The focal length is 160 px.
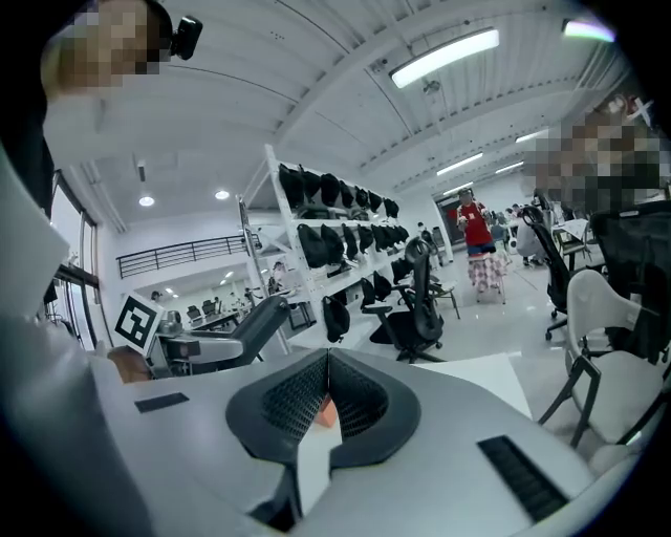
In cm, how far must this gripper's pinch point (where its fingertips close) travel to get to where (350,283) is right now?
97.9

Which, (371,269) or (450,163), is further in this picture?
(450,163)

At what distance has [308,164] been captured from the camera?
7.072 ft

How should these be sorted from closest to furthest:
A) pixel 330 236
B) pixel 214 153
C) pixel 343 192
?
pixel 330 236, pixel 343 192, pixel 214 153

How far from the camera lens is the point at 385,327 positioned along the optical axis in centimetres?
112.9

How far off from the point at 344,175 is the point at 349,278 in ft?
8.225

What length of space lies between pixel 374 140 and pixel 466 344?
3.062 m

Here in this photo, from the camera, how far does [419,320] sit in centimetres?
104.2

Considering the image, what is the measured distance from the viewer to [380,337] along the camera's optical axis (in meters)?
1.257

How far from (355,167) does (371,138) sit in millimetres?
759

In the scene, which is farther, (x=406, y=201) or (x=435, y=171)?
(x=406, y=201)

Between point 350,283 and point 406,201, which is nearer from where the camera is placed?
point 350,283

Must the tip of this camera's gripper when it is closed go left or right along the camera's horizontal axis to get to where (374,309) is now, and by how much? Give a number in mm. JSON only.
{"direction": "right", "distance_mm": 314}

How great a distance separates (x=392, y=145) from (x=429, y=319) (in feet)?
9.543

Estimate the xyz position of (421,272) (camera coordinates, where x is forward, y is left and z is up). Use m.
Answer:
(1.012, -0.610, -0.020)

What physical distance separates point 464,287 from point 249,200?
11.166ft

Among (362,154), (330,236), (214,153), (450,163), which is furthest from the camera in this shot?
(450,163)

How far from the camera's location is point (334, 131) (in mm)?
1776

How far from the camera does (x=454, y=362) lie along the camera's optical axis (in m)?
0.361

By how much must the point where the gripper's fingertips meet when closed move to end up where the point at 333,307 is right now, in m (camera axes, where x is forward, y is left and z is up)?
(0.747, -0.009, -0.158)

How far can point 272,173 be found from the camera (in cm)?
82.1

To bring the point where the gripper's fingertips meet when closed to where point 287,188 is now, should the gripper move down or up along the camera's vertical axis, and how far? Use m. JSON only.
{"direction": "up", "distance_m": 0.514}

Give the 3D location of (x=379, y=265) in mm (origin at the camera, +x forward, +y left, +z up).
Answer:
(1429, -418, 31)

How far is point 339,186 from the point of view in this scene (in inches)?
42.54

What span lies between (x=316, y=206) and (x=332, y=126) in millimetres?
1433

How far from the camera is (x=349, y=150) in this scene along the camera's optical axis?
226.5 cm

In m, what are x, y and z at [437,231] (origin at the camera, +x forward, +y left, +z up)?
(4.095, -3.047, 1.115)
